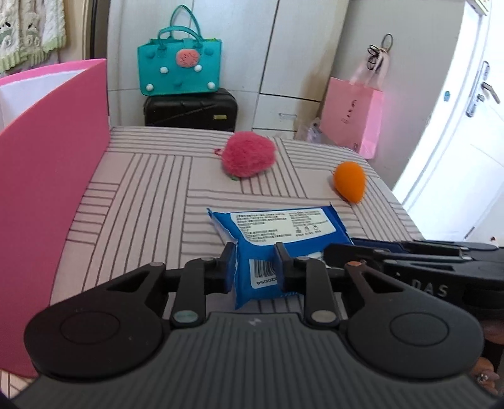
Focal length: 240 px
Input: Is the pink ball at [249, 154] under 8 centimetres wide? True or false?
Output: True
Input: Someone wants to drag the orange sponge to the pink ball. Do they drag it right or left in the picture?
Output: Left
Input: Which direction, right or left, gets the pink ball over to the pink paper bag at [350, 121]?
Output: Right
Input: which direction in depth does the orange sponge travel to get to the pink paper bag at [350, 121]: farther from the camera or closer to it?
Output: Farther
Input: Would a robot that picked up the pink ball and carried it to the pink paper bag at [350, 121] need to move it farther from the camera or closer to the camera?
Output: Farther
